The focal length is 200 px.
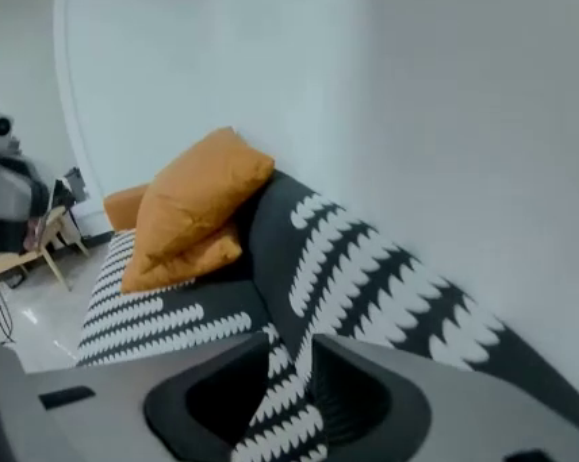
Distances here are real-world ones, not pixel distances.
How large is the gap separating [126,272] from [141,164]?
1135mm

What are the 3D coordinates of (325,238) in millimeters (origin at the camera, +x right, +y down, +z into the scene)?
(50, 10, 281)

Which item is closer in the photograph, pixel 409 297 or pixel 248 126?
pixel 409 297

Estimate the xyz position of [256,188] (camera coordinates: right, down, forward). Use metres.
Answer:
(-0.071, -0.092, 0.433)

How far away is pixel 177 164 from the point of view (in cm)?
50.8

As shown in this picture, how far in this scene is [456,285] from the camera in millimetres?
164

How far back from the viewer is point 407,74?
15.5 cm

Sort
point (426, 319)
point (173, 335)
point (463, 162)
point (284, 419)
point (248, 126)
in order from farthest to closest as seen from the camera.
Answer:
point (248, 126), point (173, 335), point (284, 419), point (426, 319), point (463, 162)

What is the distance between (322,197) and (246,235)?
0.769ft

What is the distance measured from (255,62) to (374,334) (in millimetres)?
646

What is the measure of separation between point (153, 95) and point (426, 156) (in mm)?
1586

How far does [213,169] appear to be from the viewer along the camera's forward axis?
42.8 centimetres

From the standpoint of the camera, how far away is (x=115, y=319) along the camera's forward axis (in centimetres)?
40.2

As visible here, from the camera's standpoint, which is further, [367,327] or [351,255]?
[351,255]

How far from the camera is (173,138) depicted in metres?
1.258

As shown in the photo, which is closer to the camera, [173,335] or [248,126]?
[173,335]

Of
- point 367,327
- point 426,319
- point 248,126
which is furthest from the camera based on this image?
point 248,126

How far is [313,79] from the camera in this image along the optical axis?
0.285 meters

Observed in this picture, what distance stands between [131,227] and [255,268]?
0.756 meters

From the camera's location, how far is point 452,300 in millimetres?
156

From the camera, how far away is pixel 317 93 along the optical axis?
0.945 feet

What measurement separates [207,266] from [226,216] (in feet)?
0.447

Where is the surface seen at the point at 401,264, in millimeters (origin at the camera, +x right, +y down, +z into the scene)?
(123, 36, 207)
